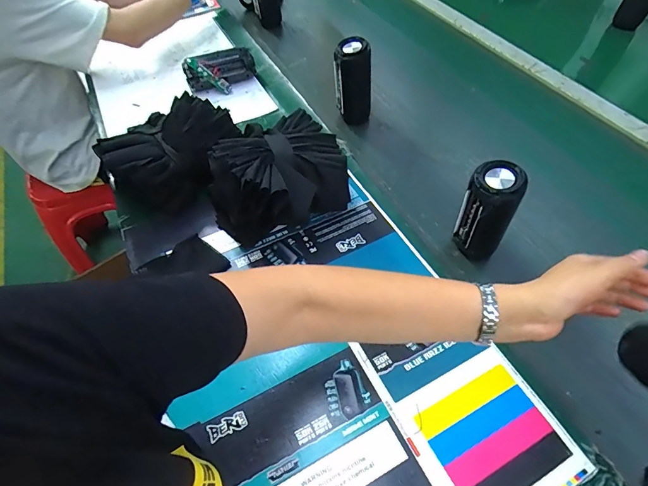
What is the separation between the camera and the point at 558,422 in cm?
40.8

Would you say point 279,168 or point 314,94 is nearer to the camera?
point 279,168

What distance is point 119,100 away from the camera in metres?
0.759

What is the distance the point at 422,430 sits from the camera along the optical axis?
1.325 feet

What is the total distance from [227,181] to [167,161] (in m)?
0.112

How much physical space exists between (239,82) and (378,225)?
439mm

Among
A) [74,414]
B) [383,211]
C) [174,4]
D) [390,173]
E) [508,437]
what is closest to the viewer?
[74,414]

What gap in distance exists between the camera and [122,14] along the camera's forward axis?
67.7 centimetres

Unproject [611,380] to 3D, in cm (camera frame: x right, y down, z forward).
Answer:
(33.7, 16.2, 43.7)

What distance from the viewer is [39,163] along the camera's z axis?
877 millimetres

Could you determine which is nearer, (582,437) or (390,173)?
(582,437)

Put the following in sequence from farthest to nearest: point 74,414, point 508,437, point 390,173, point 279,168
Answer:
point 390,173 → point 279,168 → point 508,437 → point 74,414

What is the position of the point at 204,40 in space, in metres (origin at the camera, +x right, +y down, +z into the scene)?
(-0.273, -0.466, 0.857)

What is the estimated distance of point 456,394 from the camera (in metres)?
0.424

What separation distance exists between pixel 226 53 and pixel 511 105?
22.15 inches

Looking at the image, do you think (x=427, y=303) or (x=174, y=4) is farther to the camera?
(x=174, y=4)

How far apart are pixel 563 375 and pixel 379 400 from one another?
222 millimetres

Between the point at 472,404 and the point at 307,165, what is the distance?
1.150 feet

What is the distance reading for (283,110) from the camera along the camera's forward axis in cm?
74.0

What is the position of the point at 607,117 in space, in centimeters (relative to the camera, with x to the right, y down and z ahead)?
(53.0, -23.5, 69.9)

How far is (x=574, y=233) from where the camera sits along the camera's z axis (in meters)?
0.580

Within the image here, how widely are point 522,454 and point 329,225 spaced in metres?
0.366

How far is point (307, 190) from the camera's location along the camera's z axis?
499mm
